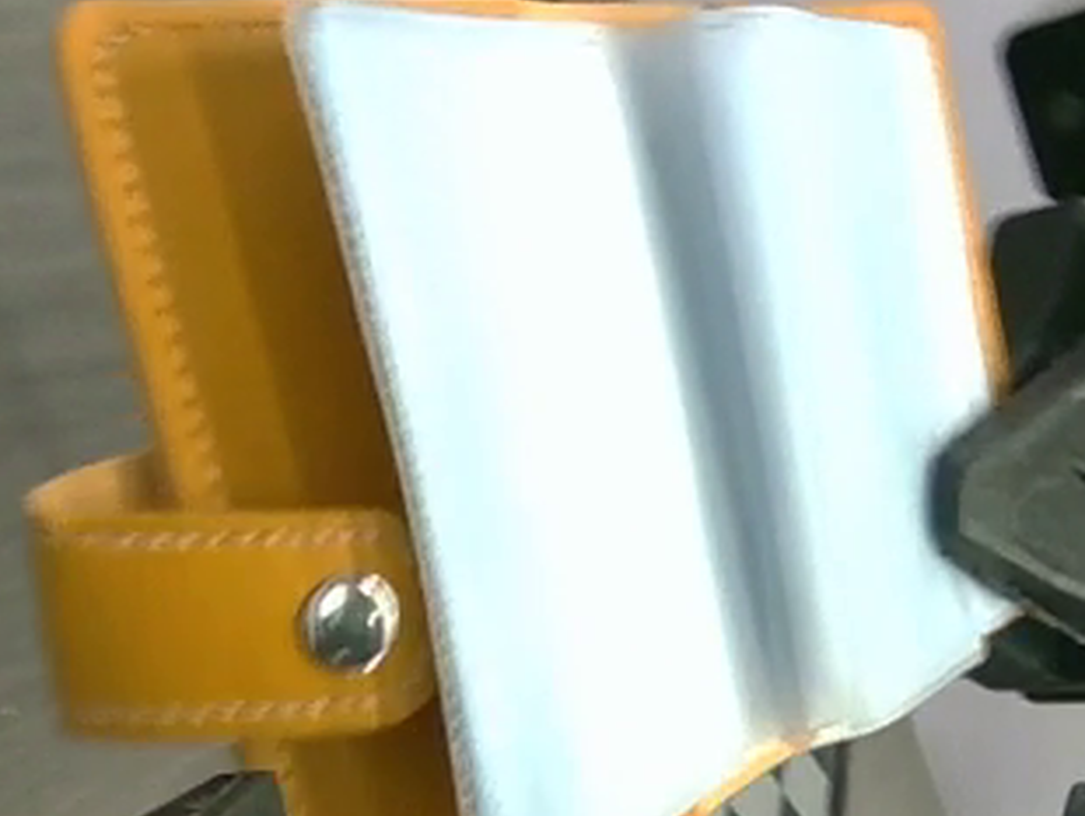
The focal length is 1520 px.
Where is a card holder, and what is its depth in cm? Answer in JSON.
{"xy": [194, 537], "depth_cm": 14.5}
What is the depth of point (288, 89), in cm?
14.9
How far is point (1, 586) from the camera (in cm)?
32.1
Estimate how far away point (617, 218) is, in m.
0.18
